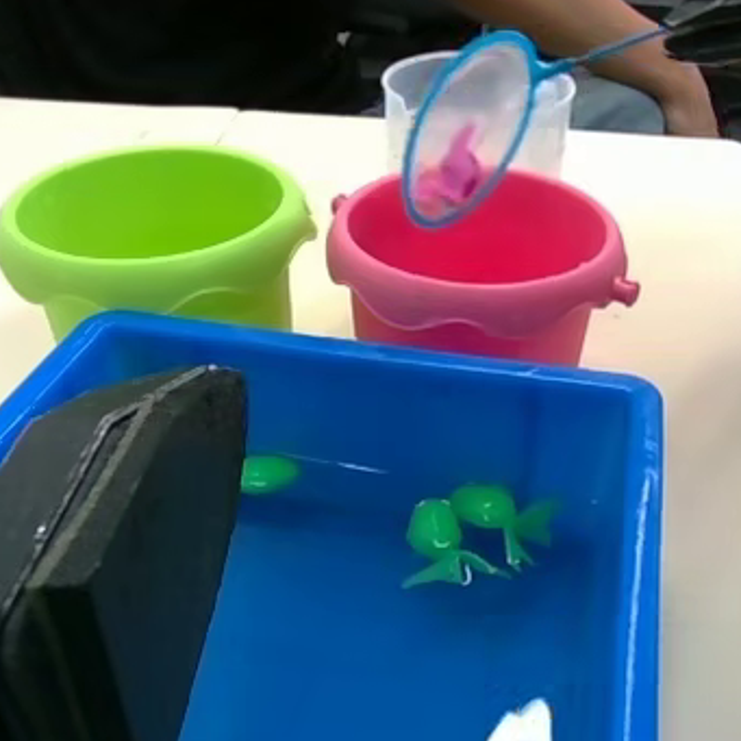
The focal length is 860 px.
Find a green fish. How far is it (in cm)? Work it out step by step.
Location: (481, 505)
Edge pixels: (479, 485), (545, 545)
Size in pixels = sqrt((545 - 479)**2 + (545 - 485)**2) = 89 px
Real size ~ 3.0 cm
Depth = focal length * real size / size in pixels = 860 * 3.0 / 89 = 29.0 cm
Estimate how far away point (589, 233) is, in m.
0.319
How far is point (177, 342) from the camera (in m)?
0.278
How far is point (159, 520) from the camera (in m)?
0.068
